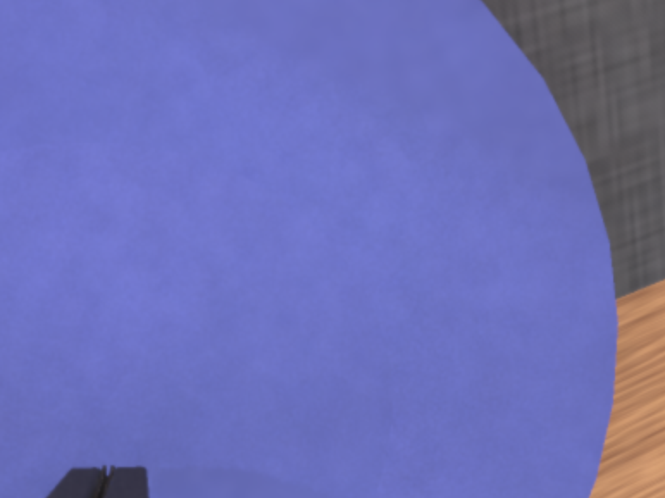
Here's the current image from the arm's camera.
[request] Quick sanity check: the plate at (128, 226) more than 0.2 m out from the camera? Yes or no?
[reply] No
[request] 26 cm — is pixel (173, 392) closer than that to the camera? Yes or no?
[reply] Yes
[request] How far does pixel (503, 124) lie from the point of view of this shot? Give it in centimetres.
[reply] 13.8 cm, roughly.
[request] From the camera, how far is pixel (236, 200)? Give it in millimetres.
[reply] Depth: 134 mm.
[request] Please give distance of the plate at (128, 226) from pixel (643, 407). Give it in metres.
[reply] That's roughly 0.152 m.
